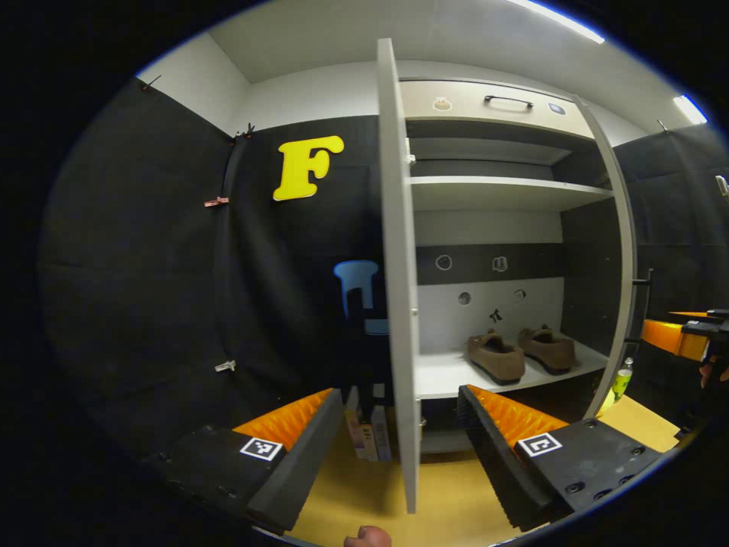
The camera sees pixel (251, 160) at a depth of 893 mm.
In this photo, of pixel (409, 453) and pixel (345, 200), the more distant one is pixel (345, 200).
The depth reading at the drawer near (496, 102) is 356 mm.
